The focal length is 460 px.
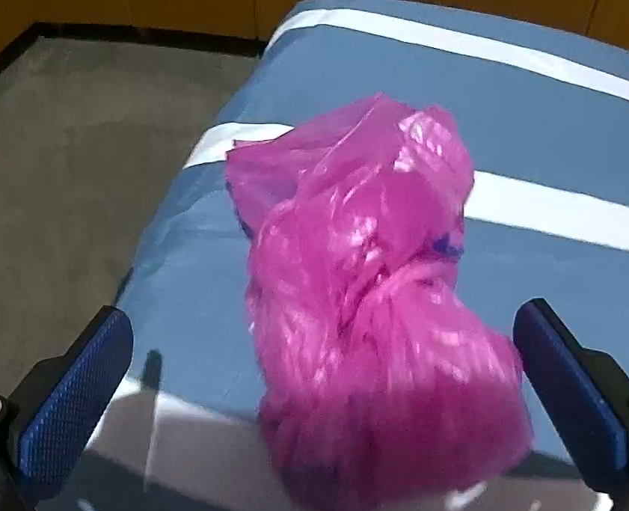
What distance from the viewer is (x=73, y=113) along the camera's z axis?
3.354 ft

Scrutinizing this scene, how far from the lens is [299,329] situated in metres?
0.102

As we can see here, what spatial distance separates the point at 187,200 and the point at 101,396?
108 millimetres

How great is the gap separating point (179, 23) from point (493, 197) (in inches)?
43.08

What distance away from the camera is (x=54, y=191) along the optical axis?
0.892m

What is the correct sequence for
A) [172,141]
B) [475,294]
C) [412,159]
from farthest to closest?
[172,141], [475,294], [412,159]

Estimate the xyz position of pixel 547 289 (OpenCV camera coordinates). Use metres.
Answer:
(0.090, 0.016, 0.164)

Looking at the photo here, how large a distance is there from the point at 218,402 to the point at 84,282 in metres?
0.760

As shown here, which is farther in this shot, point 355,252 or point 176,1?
point 176,1

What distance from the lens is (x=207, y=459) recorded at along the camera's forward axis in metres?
0.127

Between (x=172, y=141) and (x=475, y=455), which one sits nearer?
(x=475, y=455)

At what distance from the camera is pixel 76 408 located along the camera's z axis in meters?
0.083

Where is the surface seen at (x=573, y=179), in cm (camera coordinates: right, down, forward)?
(12.6, -3.2, 19.7)

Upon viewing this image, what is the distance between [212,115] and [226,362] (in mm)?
964

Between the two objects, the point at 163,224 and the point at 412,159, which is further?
the point at 163,224

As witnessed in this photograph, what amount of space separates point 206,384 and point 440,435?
0.251 ft

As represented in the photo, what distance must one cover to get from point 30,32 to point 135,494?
156.7cm

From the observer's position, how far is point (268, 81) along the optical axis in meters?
0.232

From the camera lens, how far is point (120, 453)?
126 mm

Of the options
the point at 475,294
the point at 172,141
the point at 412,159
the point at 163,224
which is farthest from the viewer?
the point at 172,141

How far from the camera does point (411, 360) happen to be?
0.309ft

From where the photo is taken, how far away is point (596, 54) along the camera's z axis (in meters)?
0.266

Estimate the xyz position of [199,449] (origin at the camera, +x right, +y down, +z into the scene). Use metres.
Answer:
(-0.034, 0.060, 0.129)
